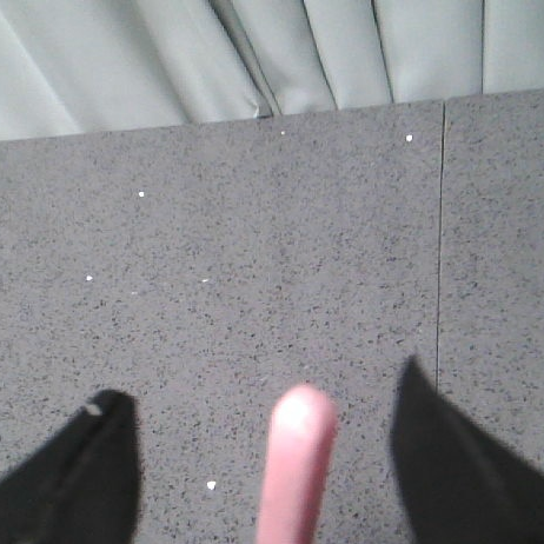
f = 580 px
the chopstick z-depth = 0.079 metres.
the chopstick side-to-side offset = 0.004 metres to the right.
